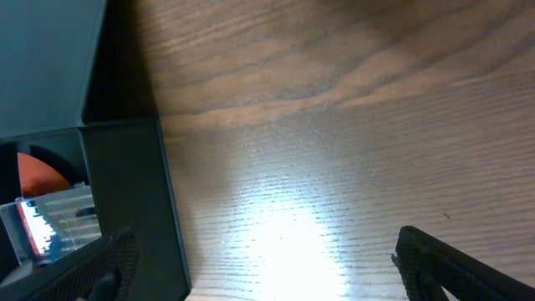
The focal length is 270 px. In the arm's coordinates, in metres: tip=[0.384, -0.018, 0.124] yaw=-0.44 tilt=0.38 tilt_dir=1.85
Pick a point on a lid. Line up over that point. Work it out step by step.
Lid: pixel (48, 28)
Going straight down, the gripper lands at: (307, 168)
Offset right in the picture ≈ -0.212 m
Offset up in the picture ≈ 0.113 m
Picture right, in the arm's axes = (cos(yaw), sin(yaw)) = (cos(-0.44), sin(-0.44)) = (0.905, -0.426)
Picture up, in the arm's axes = (-sin(yaw), cos(yaw)) = (0.426, 0.905)
Move = offset right · picture right + offset up · picture up = -0.212 · (0.905, -0.426) + 0.113 · (0.426, 0.905) = (-0.144, 0.193) m
New position = tip + move = (0.384, -0.018) + (-0.144, 0.193) = (0.240, 0.175) m
Length of the move = √((-0.144)² + 0.193²) = 0.241 m
Already lined up (within 0.02 m)? 0.241 ≥ 0.02, so no
